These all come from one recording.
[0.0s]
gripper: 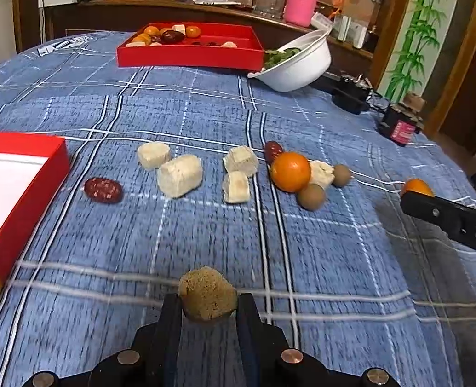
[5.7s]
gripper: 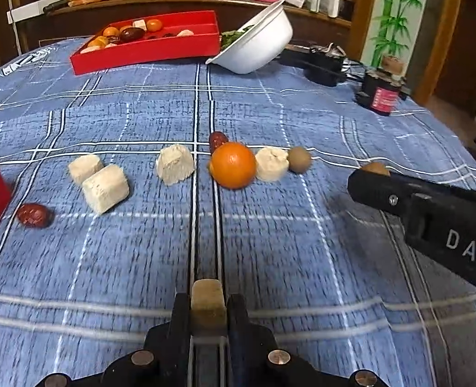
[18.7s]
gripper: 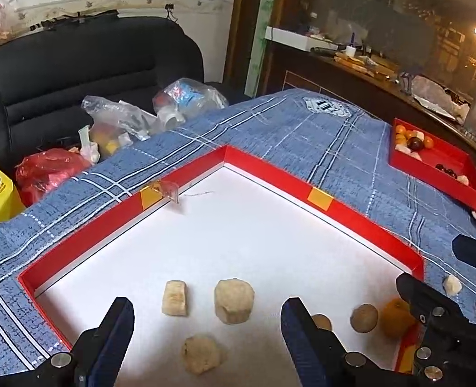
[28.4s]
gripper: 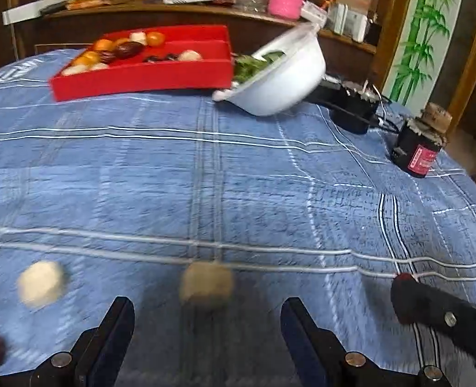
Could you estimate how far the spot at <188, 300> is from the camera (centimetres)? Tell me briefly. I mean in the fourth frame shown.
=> Approximately 14.0 cm.
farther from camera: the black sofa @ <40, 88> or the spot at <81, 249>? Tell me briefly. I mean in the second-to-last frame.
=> It would be the black sofa @ <40, 88>.
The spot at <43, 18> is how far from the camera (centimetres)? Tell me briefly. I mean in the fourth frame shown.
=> Looks like 63.2 cm.
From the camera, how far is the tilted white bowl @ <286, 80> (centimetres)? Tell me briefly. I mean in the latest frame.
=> I'd say 25.4 cm.
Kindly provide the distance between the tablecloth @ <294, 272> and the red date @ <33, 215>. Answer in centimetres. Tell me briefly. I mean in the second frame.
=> Roughly 17.3 cm in a straight line.
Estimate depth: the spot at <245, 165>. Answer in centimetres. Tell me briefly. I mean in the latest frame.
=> 24.4 cm.
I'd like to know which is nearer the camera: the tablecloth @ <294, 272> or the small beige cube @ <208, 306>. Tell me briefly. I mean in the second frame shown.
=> That's the small beige cube.
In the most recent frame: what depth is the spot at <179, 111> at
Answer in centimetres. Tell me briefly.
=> 30.4 cm, roughly.
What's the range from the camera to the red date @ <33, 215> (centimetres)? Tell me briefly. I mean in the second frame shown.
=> The depth is 15.3 cm.
